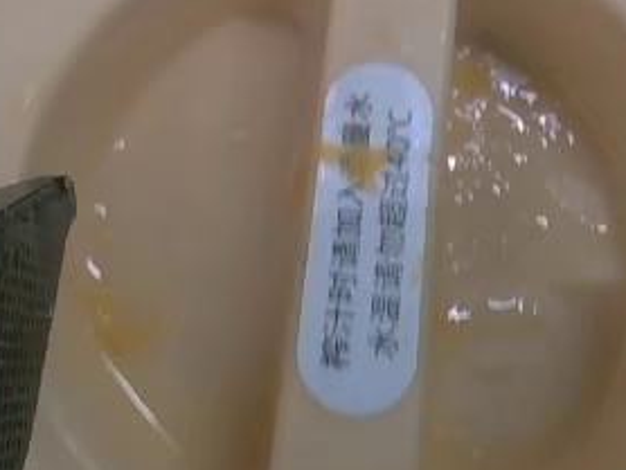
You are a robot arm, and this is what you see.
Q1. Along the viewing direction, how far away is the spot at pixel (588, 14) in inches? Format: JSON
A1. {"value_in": 4.2}

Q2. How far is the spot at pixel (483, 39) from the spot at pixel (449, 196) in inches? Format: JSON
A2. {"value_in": 0.9}

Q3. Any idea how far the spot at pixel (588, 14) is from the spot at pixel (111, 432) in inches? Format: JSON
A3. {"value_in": 2.9}

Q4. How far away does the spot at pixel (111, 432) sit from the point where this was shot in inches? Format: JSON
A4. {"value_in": 3.7}

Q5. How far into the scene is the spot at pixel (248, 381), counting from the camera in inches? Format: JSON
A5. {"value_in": 3.9}

